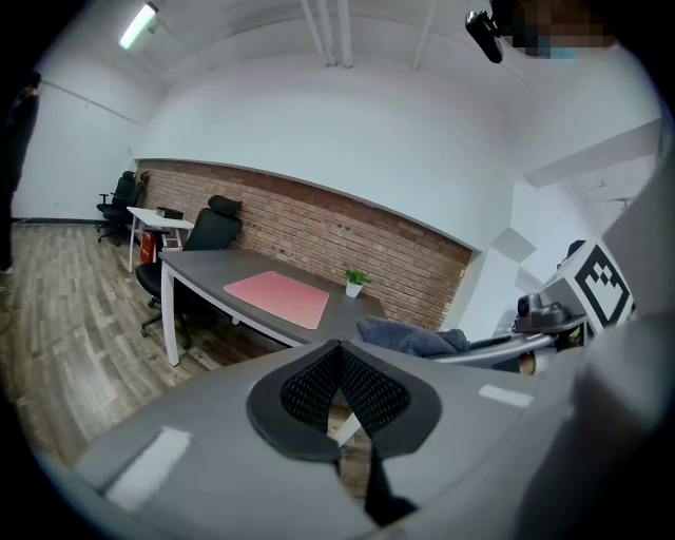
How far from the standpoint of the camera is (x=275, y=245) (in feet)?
4.229

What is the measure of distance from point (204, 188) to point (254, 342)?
1690 millimetres

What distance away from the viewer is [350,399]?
0.087m

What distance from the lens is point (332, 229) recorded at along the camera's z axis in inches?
48.72

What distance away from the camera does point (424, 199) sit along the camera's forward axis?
1.021 metres

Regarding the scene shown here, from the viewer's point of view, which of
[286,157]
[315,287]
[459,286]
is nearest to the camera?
[315,287]

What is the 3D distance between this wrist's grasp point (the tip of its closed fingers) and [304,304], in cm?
63.3

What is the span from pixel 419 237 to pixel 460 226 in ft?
1.088

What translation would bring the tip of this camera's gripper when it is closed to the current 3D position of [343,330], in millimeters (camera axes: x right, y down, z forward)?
(6, 206, 499)

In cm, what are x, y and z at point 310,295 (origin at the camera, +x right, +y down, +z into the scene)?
(-15.5, 15.9, 82.7)

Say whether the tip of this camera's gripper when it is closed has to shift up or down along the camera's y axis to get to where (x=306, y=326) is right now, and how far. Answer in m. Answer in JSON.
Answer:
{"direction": "down", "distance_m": 0.165}

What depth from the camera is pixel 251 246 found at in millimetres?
1309

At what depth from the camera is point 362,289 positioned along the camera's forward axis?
1.260 metres

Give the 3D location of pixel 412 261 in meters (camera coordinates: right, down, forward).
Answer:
(0.586, -0.040, 1.206)

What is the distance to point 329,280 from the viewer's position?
1.275 meters

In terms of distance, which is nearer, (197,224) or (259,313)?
(259,313)

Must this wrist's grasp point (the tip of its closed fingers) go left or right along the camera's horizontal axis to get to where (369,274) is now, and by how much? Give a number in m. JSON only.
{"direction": "right", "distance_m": 0.229}

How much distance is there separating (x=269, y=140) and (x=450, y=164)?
4.880 feet

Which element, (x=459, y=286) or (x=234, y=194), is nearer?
(x=459, y=286)

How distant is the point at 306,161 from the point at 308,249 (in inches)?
27.08

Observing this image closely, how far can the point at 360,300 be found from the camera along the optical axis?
41.83 inches

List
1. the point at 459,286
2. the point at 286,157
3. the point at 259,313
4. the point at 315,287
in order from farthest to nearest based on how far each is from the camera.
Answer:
the point at 459,286
the point at 286,157
the point at 315,287
the point at 259,313

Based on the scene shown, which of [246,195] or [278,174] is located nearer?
[278,174]

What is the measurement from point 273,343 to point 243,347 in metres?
0.286

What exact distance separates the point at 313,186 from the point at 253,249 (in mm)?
754

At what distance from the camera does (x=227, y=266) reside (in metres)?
0.761

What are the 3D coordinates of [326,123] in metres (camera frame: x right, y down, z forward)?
(-0.107, -1.135, 1.014)
